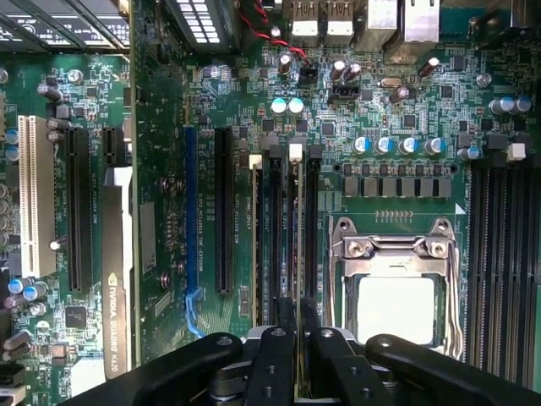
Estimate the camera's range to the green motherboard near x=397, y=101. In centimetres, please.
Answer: 18.4 cm
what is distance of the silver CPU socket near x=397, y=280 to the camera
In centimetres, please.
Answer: 18.4 cm
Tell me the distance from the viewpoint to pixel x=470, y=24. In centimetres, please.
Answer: 17.8 cm
